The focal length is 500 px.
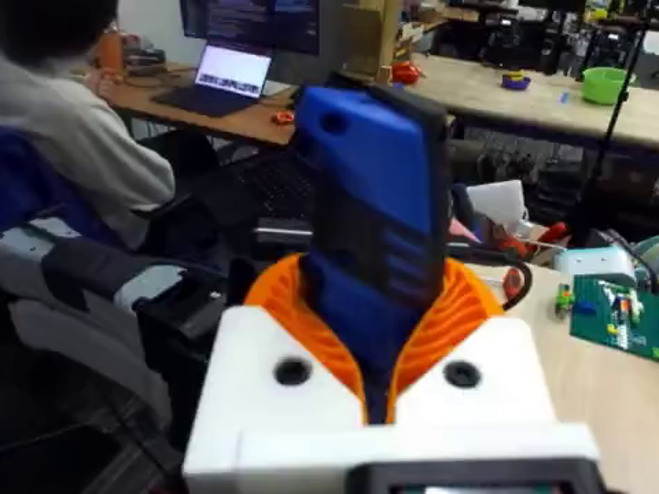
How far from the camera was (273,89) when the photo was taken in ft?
6.379

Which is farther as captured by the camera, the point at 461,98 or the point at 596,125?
the point at 461,98

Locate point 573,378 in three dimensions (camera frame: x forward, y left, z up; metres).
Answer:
(0.603, -0.300, -0.162)

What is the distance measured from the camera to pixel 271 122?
1.641 m

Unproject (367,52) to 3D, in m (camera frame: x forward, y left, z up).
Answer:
(2.102, -0.161, 0.822)

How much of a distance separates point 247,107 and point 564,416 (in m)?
1.494

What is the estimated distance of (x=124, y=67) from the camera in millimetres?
2077

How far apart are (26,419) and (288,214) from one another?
1.120 meters

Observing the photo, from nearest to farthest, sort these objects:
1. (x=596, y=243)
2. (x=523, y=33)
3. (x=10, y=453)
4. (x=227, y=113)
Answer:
(x=596, y=243) → (x=10, y=453) → (x=227, y=113) → (x=523, y=33)

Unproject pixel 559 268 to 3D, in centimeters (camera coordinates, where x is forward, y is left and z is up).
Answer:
(85.1, -40.0, -3.7)

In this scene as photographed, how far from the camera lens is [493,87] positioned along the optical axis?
2220mm

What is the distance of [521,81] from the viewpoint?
2180mm

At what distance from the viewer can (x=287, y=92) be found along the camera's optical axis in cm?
192.2

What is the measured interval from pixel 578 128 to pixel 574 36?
2457mm

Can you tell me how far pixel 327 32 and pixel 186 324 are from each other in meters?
1.643

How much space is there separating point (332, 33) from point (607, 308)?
1.481 metres

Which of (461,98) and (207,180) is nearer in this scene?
(207,180)

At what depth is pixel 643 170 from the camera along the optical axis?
207.3cm

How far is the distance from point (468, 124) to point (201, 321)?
1.811 m

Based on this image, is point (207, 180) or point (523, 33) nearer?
point (207, 180)

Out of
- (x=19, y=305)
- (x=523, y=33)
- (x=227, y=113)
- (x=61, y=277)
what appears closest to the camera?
(x=61, y=277)

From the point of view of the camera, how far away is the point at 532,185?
2.555 metres

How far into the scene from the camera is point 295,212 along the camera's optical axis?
0.949 m
